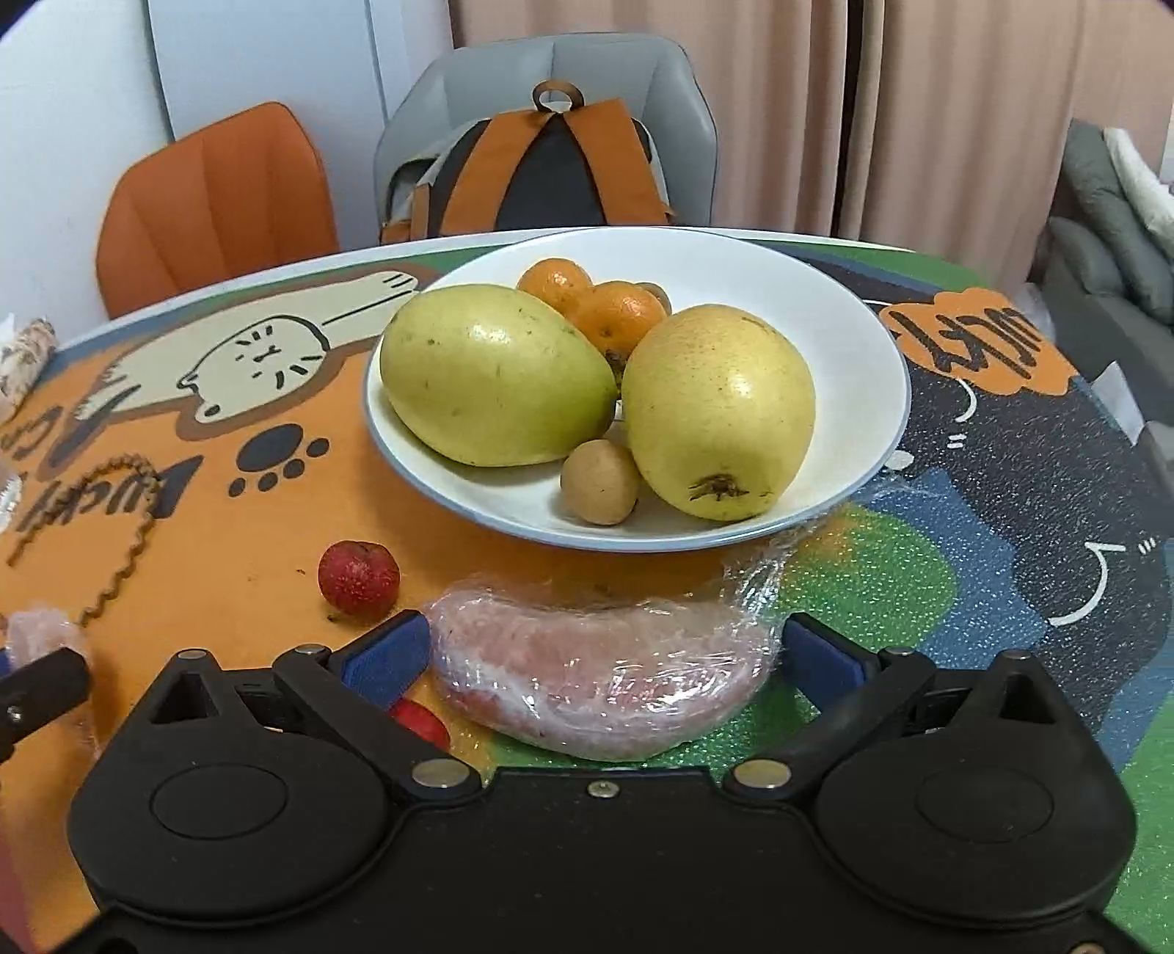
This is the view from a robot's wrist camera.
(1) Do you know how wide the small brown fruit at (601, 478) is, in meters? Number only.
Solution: 0.024
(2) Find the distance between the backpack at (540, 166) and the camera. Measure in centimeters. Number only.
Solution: 56.3
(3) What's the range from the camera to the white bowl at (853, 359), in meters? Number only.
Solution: 0.201
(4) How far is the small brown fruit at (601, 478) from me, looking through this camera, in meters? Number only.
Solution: 0.164
